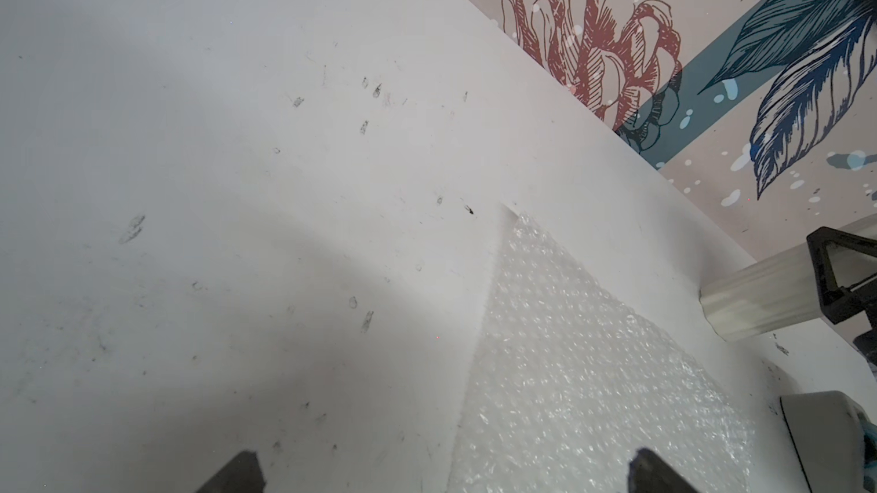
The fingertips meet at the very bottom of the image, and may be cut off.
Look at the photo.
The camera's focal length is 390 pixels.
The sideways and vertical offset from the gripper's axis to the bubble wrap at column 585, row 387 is 0.091 meters to the right and 0.099 meters down.
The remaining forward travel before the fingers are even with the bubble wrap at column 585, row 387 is 0.121 meters.
